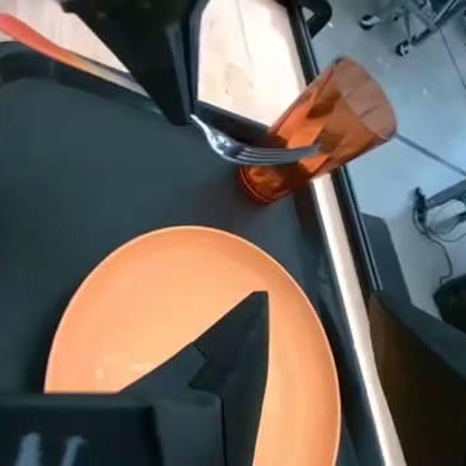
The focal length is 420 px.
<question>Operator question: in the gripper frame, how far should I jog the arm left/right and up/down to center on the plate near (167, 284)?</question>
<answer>It's 0.101 m to the left and 0.099 m down.</answer>
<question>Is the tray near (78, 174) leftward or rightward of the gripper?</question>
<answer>Left!</answer>
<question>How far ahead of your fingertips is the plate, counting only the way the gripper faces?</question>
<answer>0.206 m.</answer>
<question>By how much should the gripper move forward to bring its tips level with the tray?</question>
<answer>It's 0.232 m.</answer>
